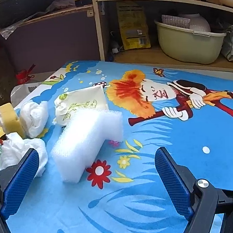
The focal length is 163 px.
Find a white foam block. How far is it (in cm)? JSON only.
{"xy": [87, 142], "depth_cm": 18.1}
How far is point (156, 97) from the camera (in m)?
0.303
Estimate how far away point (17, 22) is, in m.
0.428
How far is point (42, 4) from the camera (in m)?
0.456
